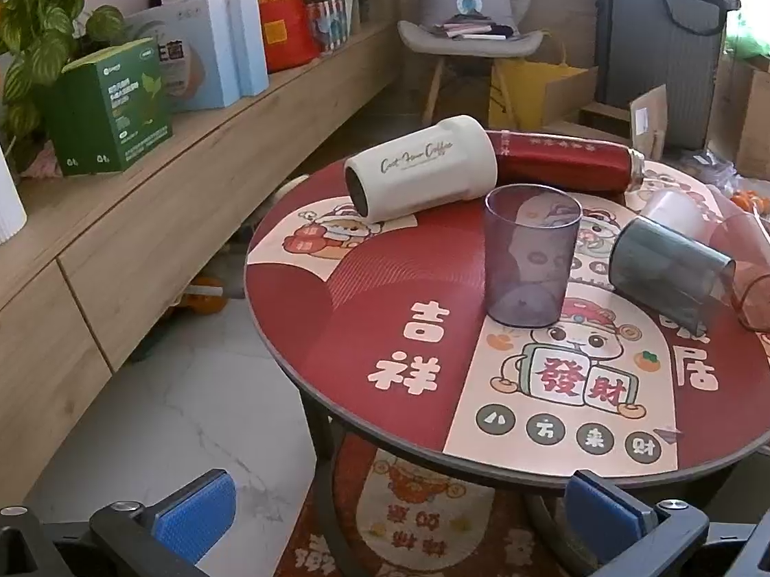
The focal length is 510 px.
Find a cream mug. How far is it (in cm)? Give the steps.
Location: (421, 166)
Edges: (347, 187), (494, 150)
Size in pixels = sqrt((494 - 347)^2 + (187 - 150)^2) = 152 px
Actual size ≈ 14.8 cm
Distance = focal length * actual size / size in pixels = 510 * 14.8 / 152 = 49.7 cm
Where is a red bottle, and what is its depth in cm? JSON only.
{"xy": [564, 160], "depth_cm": 51.1}
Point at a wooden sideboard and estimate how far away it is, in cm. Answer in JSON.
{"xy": [62, 272], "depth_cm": 57.3}
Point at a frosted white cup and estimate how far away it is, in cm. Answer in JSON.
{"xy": [673, 214], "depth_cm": 39.9}
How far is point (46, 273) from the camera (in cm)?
54.2
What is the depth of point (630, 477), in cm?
27.6
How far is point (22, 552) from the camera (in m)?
0.073
